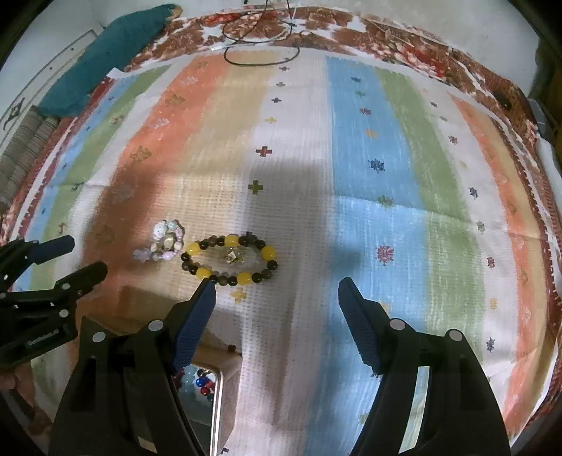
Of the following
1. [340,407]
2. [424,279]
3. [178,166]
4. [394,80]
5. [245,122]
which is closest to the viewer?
[340,407]

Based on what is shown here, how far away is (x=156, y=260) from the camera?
203 millimetres

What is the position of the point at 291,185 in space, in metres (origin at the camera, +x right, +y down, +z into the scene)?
(0.012, -0.047, 0.230)

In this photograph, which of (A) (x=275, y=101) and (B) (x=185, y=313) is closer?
(B) (x=185, y=313)

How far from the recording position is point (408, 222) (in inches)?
8.34

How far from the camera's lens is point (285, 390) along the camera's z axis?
0.152 metres

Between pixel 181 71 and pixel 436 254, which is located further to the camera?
pixel 181 71

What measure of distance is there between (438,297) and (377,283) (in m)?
0.082

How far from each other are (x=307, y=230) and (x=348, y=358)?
0.130 m

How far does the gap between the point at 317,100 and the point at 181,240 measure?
281 millimetres

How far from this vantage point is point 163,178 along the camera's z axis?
0.241 metres

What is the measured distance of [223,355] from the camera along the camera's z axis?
0.157 metres

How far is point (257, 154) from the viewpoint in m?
0.249

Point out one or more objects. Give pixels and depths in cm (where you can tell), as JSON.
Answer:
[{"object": "yellow-and-dark bead bracelet", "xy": [230, 259]}, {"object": "black cable", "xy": [261, 52]}, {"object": "teal cushion", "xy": [115, 52]}, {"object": "striped cloth", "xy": [368, 146], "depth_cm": 25.5}]

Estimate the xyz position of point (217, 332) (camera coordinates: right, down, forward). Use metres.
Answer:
(-0.059, 0.096, 0.178)

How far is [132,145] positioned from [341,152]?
316mm

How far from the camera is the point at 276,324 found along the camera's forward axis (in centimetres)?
17.9

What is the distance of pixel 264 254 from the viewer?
0.201 metres
